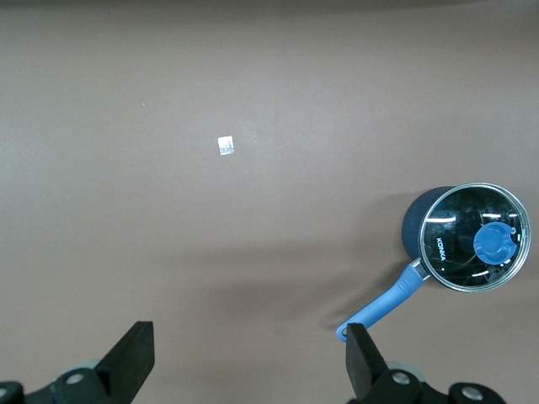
- Test item: indicate whether the lid @ x=474, y=235 is located left or right of the gripper. Tell me briefly.
- For the lid @ x=474, y=235, it's right.
- Q: lateral offset of the blue knob @ x=494, y=247 from the end effector's fingertips. Tell me briefly.
- I'd say 0.325 m to the right.
